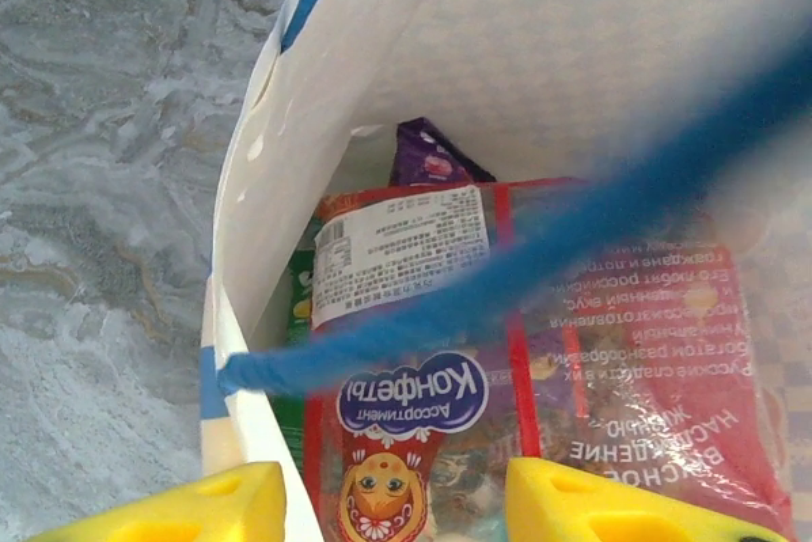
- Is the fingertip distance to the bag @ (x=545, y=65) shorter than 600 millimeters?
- yes
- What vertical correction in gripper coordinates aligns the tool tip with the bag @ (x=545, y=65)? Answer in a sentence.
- In the gripper's frame, the vertical correction needed to align with the bag @ (x=545, y=65) is 58 millimeters up.
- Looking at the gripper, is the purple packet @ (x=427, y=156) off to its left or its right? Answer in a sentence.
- The lateral correction needed for the purple packet @ (x=427, y=156) is to the right.
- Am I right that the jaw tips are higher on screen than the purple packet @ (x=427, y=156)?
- No.
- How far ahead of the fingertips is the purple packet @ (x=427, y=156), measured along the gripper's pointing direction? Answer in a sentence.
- The along-axis distance from the fingertips to the purple packet @ (x=427, y=156) works out to 264 millimeters.
